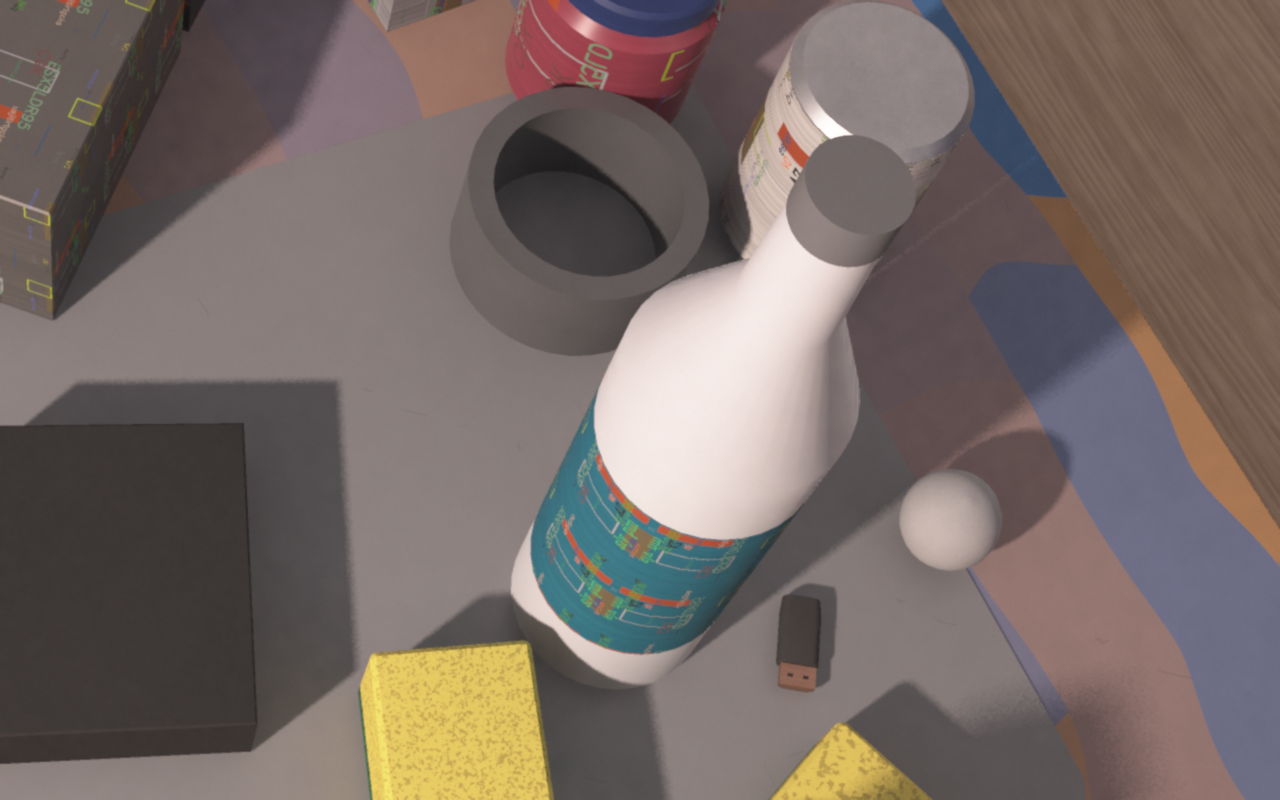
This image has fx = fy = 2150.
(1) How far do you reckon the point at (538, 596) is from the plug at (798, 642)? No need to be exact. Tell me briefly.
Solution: Looks like 4 inches.
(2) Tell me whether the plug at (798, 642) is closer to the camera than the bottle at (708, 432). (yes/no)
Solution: No.
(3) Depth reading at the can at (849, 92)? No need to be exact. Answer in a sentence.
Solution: It's 32 inches away.
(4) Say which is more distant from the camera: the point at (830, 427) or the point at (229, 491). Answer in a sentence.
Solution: The point at (229, 491) is further away.
